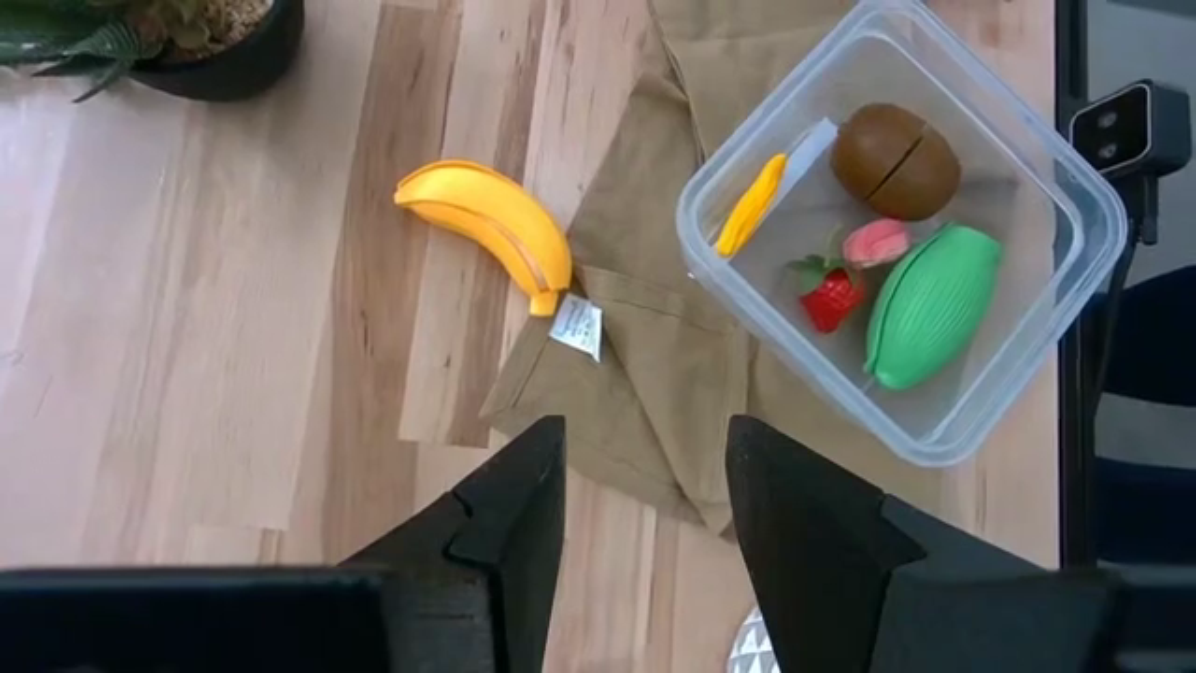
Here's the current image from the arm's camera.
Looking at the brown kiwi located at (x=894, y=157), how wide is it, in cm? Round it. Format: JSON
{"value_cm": 7}
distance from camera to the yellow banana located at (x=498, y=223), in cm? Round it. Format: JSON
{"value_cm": 29}
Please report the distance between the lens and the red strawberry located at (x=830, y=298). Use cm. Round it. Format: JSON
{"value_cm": 31}
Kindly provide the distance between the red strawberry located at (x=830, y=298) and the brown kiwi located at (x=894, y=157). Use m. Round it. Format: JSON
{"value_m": 0.08}
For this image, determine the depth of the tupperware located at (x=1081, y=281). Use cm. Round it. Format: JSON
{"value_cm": 28}
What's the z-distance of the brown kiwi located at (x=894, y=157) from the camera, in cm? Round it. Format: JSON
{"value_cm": 30}
